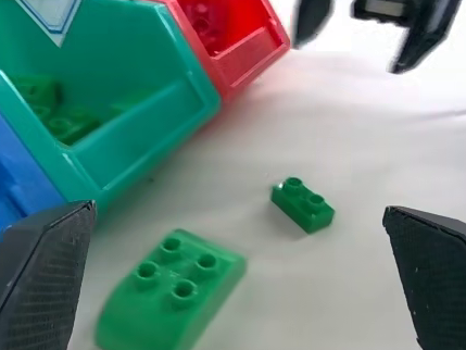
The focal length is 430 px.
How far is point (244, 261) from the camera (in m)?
0.177
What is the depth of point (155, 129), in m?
0.207
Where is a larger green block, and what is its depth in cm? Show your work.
Pixel: (162, 307)
Edge pixels: (130, 274), (205, 326)
Span in the image = √((205 - 130)² + (326 - 274)²) = 91 px
Real span ≈ 3.3 cm
Distance from the camera = focal length × real span / span in the image = 430 × 3.3 / 91 = 15.6 cm
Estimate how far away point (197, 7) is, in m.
0.306
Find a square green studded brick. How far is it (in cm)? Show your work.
Pixel: (306, 207)
Edge pixels: (280, 184), (326, 225)
Span in the image = √((326 - 280)² + (225 - 184)²) = 62 px
Real span ≈ 3.1 cm
Distance from the camera = focal length × real span / span in the image = 430 × 3.1 / 62 = 21.5 cm
